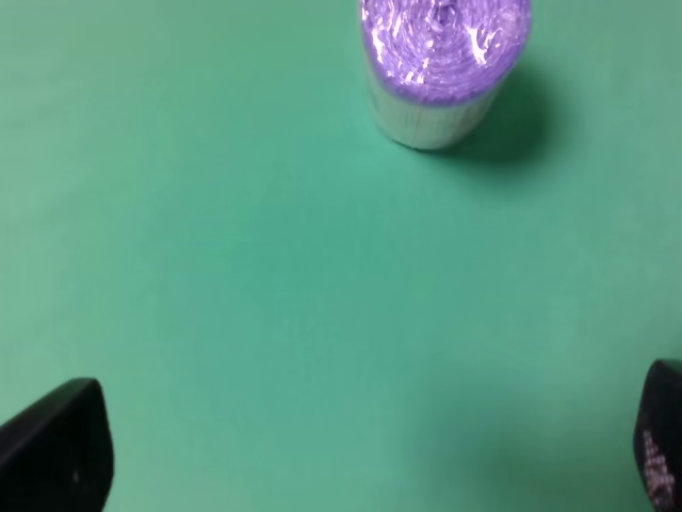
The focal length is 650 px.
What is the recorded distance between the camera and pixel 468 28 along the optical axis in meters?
0.249

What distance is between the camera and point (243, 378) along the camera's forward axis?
1.203 ft

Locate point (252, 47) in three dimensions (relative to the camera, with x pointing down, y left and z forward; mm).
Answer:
(-116, 50, 370)

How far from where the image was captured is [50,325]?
377 millimetres

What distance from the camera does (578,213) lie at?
0.352 meters

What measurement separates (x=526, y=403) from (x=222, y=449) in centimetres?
17.1

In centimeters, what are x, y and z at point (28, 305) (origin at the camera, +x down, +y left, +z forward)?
(3.1, 18.0, 37.8)

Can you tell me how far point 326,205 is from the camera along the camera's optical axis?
0.364 meters

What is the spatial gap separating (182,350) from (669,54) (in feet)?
1.022

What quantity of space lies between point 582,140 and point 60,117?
0.965 feet

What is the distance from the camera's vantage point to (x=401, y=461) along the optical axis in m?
0.359

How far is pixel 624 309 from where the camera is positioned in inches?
13.75

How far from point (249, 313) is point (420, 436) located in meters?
0.117

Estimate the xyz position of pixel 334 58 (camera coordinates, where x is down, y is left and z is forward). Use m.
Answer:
(-0.109, 0.003, 0.365)

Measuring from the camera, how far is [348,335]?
36.2 cm

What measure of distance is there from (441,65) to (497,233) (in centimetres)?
13.2

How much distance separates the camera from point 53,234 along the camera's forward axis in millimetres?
377

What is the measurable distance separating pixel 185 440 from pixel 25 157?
0.188m
